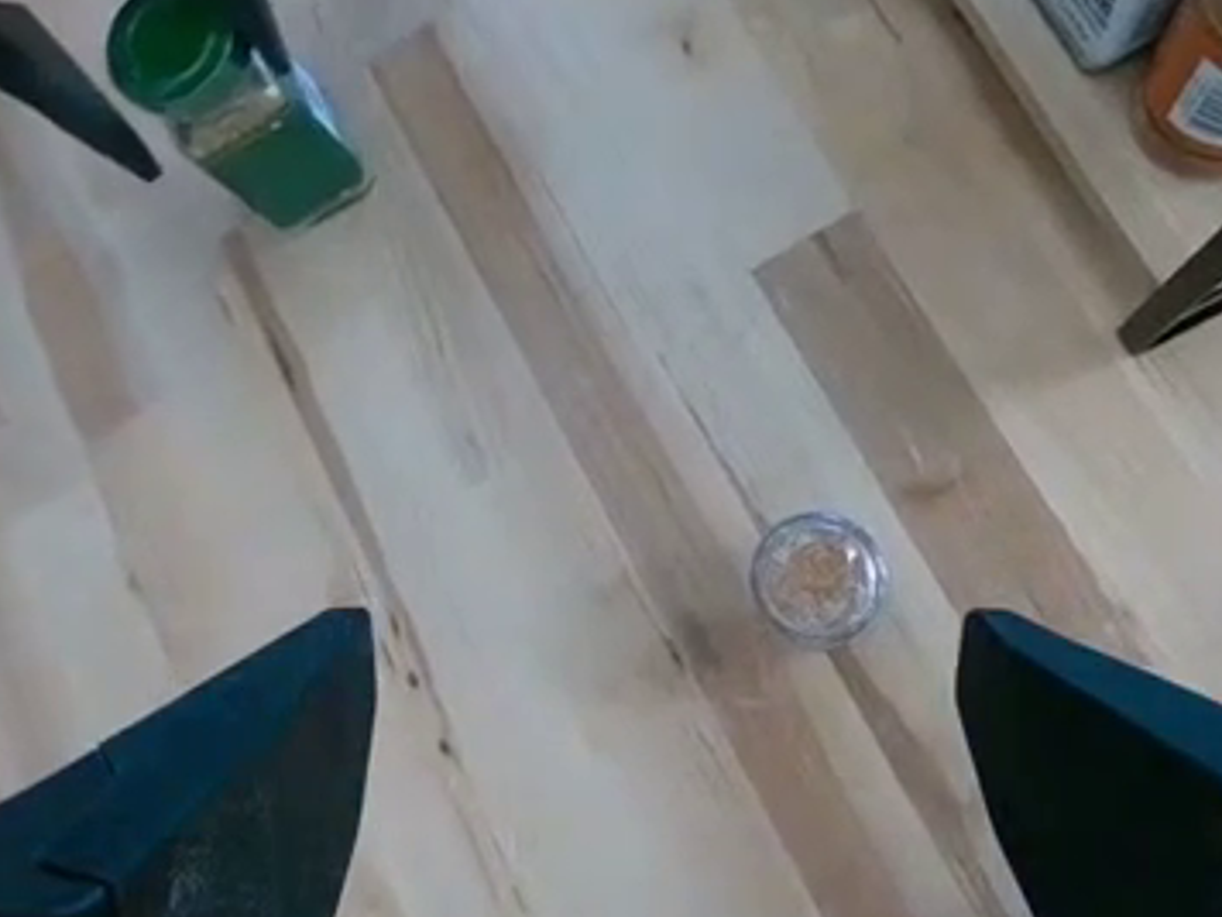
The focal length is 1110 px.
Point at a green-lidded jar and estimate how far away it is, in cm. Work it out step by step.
Pixel: (245, 115)
Endpoints: (128, 1), (342, 205)
Apparent size = sqrt((342 - 128)^2 + (205 - 1)^2) = 296 px
Real size: about 10.7 cm
Distance = focal length * real size / apparent size = 1110 * 10.7 / 296 = 40.1 cm
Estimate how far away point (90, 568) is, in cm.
44.3
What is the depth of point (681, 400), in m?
0.40
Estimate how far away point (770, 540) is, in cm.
33.3
